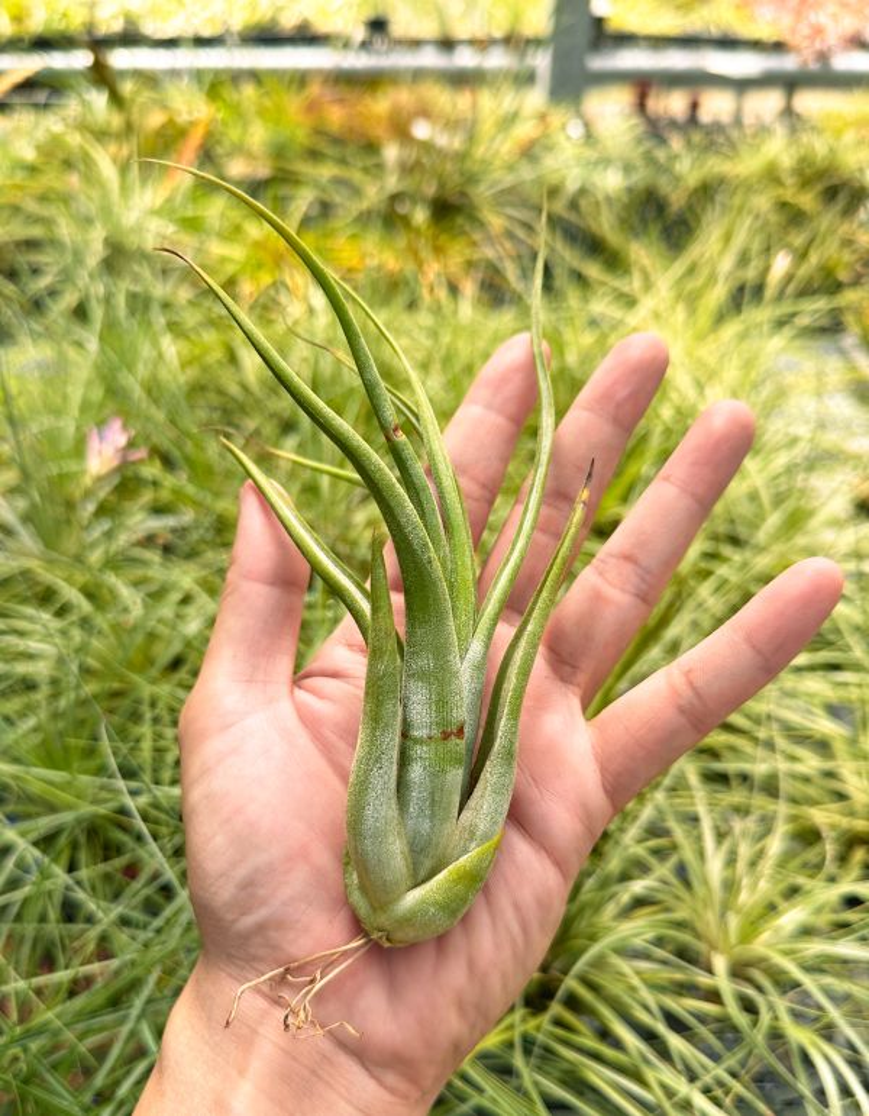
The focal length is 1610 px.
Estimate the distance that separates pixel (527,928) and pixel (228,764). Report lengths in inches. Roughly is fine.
approximately 3 inches
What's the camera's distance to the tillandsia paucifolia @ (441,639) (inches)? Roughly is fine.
approximately 14 inches
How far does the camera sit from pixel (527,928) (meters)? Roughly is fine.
approximately 0.40 meters
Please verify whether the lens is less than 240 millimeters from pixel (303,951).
no
